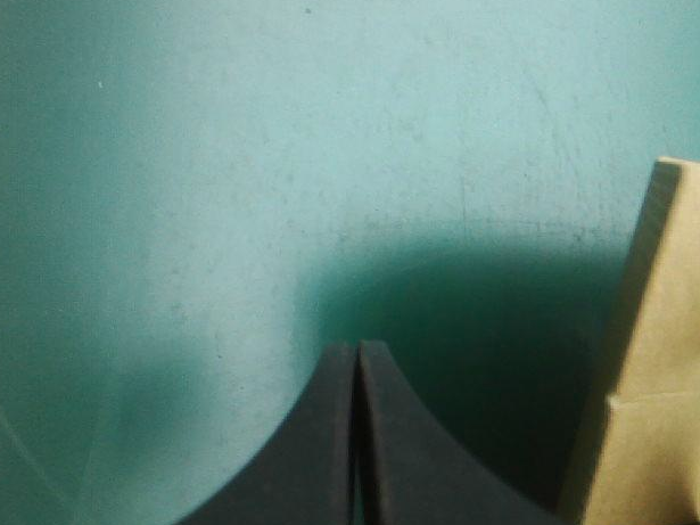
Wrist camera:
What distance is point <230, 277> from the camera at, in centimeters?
The depth is 23.7 cm.
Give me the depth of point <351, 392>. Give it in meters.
Approximately 0.098 m.
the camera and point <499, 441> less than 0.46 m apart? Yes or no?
Yes.
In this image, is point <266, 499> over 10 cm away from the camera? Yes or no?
No.
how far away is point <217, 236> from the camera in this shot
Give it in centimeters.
Estimated at 23.7 cm.
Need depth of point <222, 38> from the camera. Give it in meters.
That's 0.250 m.
